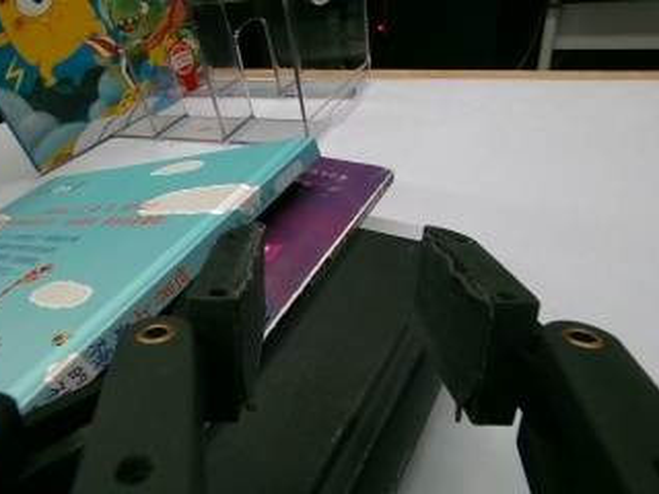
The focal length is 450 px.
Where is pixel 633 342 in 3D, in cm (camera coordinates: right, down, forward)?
(11.9, 3.8, 18.1)

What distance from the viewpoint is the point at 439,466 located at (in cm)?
15.3

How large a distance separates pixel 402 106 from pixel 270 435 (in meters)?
0.32

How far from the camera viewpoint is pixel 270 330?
14.8cm

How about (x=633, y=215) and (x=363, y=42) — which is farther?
(x=363, y=42)

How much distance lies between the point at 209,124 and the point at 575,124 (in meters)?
0.30

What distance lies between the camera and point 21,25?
335 mm

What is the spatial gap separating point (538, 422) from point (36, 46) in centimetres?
43.2

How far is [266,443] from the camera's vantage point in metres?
0.12

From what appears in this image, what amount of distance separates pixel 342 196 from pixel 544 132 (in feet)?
0.63

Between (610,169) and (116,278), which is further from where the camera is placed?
(610,169)

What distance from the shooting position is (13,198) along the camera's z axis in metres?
0.35

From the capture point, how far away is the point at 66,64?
373 mm

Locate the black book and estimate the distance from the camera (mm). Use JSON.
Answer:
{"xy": [355, 330], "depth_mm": 153}

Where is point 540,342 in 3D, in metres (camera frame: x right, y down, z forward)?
(0.033, 0.015, 0.072)

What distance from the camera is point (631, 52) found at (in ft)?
5.26

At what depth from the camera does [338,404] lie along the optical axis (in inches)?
5.19
